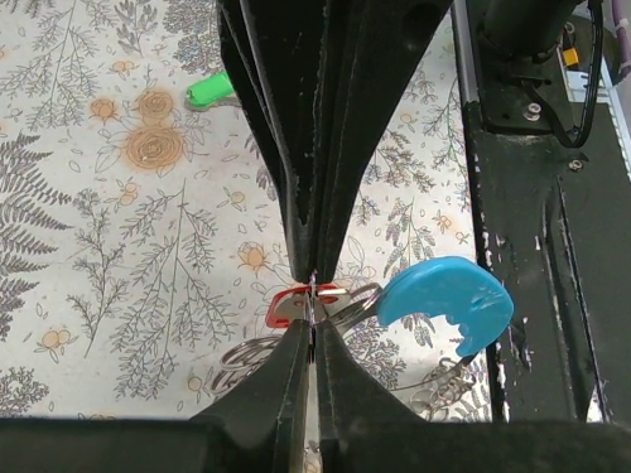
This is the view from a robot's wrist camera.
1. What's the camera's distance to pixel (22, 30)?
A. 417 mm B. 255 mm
A. 417 mm
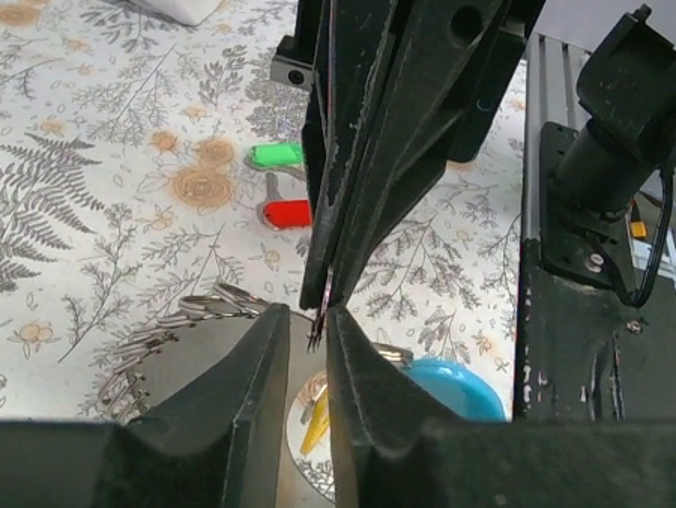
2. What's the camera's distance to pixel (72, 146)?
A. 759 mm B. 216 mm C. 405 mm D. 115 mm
C. 405 mm
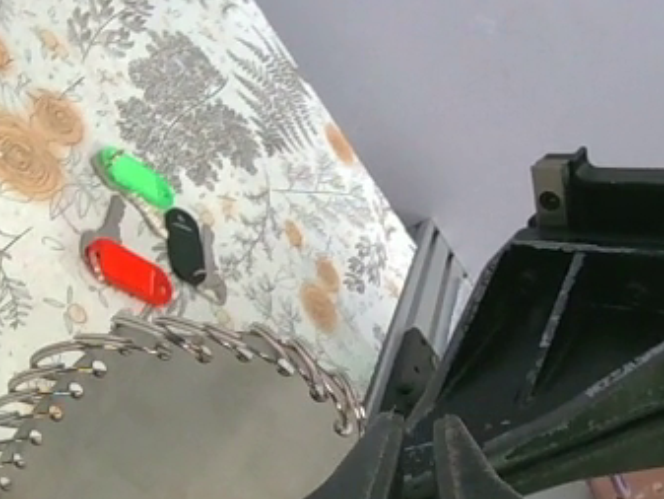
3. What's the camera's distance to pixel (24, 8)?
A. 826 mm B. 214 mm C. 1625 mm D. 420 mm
D. 420 mm
